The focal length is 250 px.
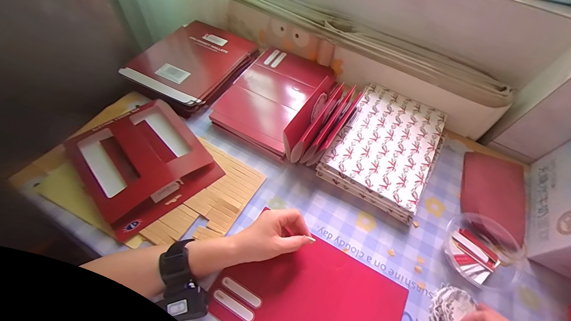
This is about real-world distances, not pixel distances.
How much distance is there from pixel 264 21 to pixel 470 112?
20.42 inches

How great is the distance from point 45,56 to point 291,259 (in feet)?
2.641

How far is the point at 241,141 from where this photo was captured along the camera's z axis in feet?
1.677

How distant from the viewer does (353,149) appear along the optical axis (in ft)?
1.545

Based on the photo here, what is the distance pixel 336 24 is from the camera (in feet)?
1.922

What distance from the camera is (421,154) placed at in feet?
1.564

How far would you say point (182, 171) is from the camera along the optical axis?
430 millimetres

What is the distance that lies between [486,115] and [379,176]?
0.951ft

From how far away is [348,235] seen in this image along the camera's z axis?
1.390ft

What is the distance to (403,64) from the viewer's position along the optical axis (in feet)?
1.711

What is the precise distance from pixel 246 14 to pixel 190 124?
33.9 centimetres

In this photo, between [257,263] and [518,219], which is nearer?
[257,263]

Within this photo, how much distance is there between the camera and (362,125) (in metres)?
0.503

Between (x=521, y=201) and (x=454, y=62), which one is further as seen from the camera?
(x=454, y=62)

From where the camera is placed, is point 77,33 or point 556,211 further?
point 77,33

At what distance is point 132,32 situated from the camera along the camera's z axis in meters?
0.824

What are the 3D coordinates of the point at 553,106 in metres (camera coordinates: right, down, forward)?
(0.469, -0.095, 0.439)

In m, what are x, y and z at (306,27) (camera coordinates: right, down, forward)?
(0.048, -0.308, 0.581)

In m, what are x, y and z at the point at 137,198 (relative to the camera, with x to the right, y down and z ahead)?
(-0.233, 0.060, 0.394)

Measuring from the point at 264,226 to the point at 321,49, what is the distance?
45.1 centimetres

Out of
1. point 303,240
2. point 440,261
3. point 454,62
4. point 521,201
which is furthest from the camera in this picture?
point 454,62

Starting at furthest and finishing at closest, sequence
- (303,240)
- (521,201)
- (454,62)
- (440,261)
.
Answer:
(454,62) > (521,201) > (440,261) > (303,240)

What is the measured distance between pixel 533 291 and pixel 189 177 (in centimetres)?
58.5
